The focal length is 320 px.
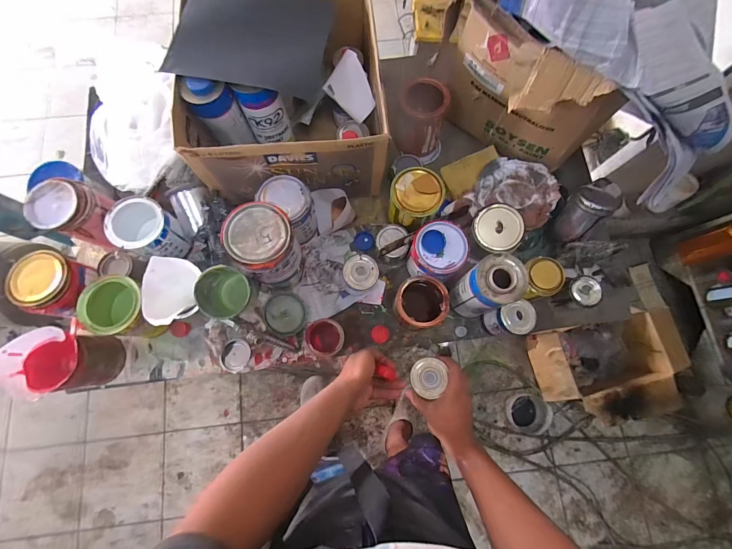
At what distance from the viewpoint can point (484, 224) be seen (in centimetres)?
64.6

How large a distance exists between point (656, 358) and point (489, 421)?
62.9 centimetres

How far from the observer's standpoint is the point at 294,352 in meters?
0.673

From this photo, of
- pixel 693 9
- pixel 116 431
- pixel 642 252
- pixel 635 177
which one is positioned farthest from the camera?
pixel 642 252

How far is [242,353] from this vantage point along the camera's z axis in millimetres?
650

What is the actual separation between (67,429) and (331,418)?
1.466m

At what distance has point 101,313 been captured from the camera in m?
0.597

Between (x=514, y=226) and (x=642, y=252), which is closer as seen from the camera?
(x=514, y=226)

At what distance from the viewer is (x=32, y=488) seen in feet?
3.963

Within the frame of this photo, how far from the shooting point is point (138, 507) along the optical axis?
3.885ft

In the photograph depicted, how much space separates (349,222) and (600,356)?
1.191 m

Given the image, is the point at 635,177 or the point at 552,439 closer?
the point at 635,177

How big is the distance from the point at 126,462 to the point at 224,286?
1.086 m

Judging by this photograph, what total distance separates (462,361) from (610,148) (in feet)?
3.637

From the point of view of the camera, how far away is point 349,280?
2.109 ft

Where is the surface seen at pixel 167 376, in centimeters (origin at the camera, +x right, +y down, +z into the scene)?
(-41.3, 21.2, 67.4)

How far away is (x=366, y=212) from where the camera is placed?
2.519 feet

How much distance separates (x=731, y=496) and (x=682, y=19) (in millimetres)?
1795

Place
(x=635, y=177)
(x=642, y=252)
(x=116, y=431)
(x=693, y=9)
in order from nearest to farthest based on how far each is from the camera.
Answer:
(x=693, y=9) → (x=635, y=177) → (x=116, y=431) → (x=642, y=252)

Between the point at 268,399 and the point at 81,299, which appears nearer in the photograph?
the point at 81,299

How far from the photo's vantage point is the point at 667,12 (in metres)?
0.532

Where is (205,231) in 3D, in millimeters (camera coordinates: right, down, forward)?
(-327, -88, 661)

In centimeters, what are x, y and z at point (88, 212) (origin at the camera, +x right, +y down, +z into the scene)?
(-50.4, -11.3, 59.1)
